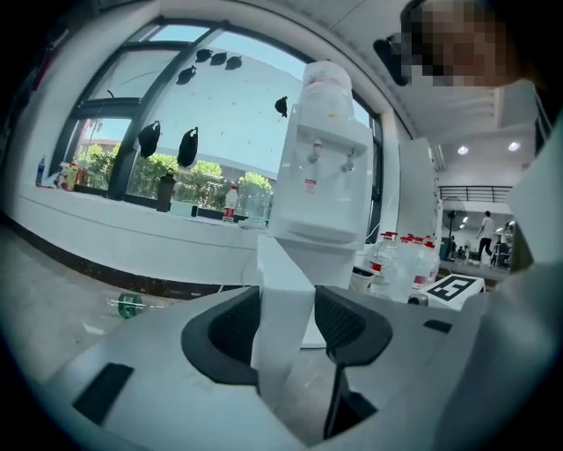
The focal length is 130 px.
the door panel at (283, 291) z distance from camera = 89 millimeters
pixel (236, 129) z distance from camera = 840 millimeters
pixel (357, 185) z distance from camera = 389 millimeters
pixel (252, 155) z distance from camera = 917 millimeters
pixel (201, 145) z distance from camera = 751 millimeters
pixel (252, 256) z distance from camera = 620 millimeters
